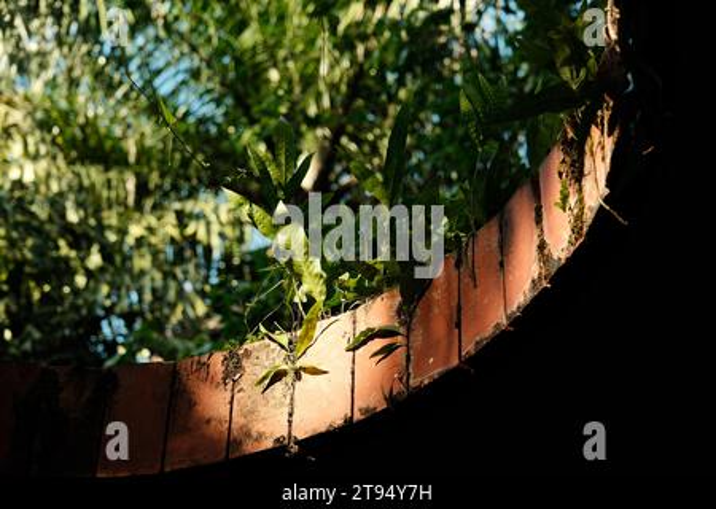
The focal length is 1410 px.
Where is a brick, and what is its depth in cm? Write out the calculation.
Location: (481, 288)
Endpoints: (473, 352), (490, 220)
Size in pixels = √((490 − 473)² + (352 − 220)²) = 133 px
Real size ≈ 19.0 cm
Distance = focal length × real size / size in pixels = 1410 × 19.0 / 133 = 201.4 cm
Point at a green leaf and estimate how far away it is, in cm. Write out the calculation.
Location: (396, 156)
Endpoints: (392, 204), (404, 105)
Size in pixels = √((404 − 392)² + (204 − 105)²) = 100 px
Real size ≈ 16.6 cm
Distance = focal length × real size / size in pixels = 1410 × 16.6 / 100 = 234.1 cm
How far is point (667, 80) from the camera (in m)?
1.73
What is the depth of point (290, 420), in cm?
212.7
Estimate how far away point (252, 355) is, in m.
2.25
